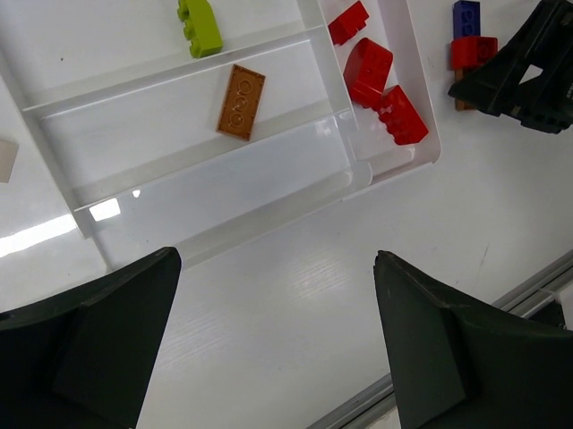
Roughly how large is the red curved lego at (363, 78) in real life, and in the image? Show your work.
Actual span ≈ 5.8 cm
Endpoints: (355, 102), (376, 44)
Span in the image = √((376 - 355)² + (102 - 44)²) = 62 px
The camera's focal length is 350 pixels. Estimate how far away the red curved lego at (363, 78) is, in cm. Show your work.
Distance from the camera = focal length × actual span / span in the image = 350 × 5.8 / 62 = 32.7 cm
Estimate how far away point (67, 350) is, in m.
0.08
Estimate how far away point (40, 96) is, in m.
0.28
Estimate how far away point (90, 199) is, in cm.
29.9
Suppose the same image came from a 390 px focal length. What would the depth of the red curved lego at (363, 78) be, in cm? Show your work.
Distance from the camera = focal length × actual span / span in the image = 390 × 5.8 / 62 = 36.5 cm
